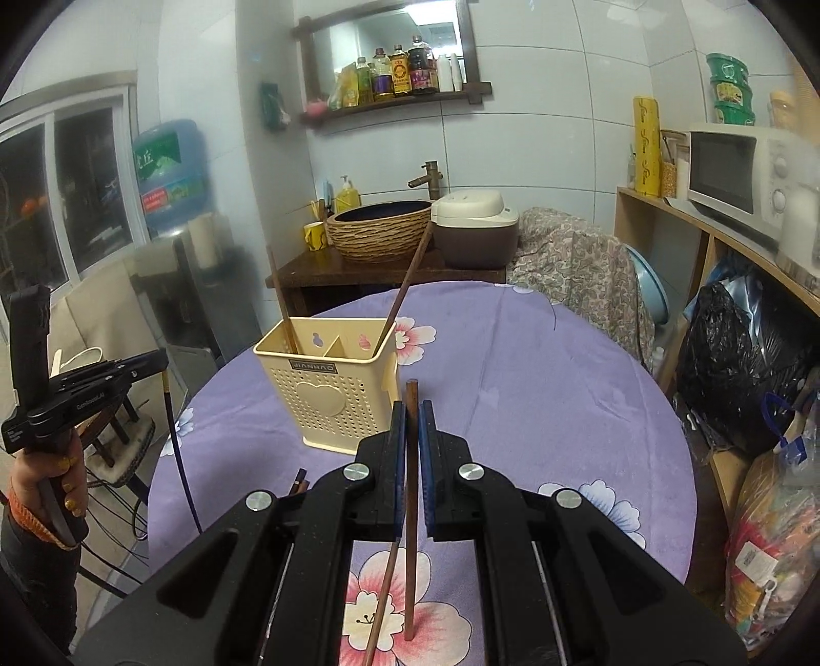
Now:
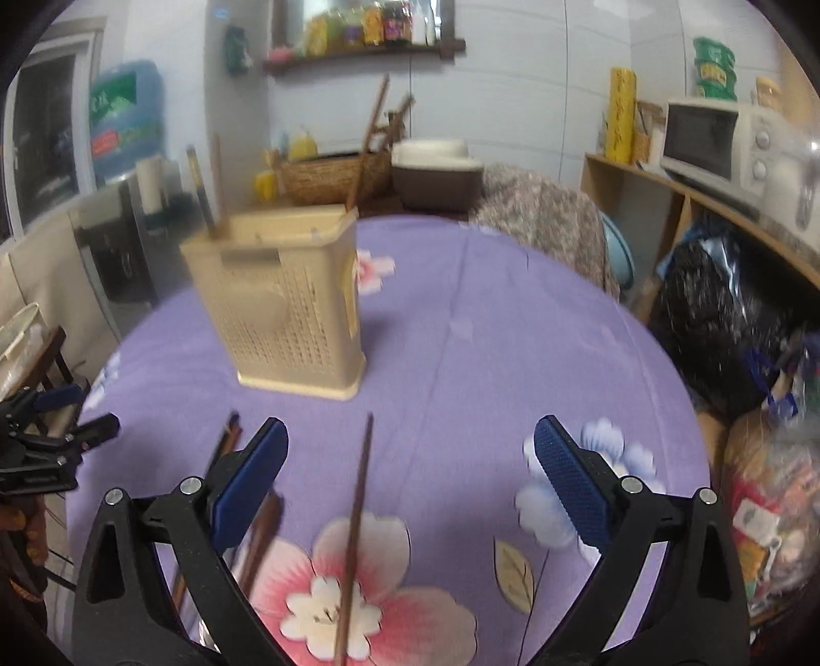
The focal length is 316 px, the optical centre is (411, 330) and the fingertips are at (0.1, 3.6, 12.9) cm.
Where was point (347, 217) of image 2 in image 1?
[387, 332]
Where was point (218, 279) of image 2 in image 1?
[287, 377]
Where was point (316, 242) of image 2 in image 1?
[365, 360]
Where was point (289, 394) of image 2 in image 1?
[346, 455]
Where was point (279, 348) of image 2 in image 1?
[339, 426]
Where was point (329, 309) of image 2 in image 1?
[377, 403]
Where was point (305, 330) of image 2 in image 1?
[358, 416]
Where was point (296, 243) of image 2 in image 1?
[349, 360]
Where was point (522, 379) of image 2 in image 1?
[535, 443]
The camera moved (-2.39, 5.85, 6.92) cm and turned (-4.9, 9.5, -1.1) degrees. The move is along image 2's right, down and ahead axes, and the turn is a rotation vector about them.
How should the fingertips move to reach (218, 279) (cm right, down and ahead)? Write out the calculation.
In image 1: (287, 377)
Lens distortion: too large to triangulate
Depth ≈ 21.4 cm
Right of the camera ≈ -15.3 cm
Down from the camera ≈ -4.0 cm
From the fingertips = (right, down, depth) - fingertips = (-15.3, -4.0, 21.4) - (0.1, 3.6, 12.9) = (-15.4, -7.6, 8.5) cm
Between the fingers? no
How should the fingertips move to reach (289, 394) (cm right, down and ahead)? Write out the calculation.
In image 1: (346, 455)
Lens distortion: too large to triangulate
Depth ≈ 28.4 cm
Right of the camera ≈ -11.7 cm
Down from the camera ≈ 6.1 cm
From the fingertips = (right, down, depth) - fingertips = (-11.7, 6.1, 28.4) - (0.1, 3.6, 12.9) = (-11.8, 2.5, 15.5) cm
Between the fingers? no
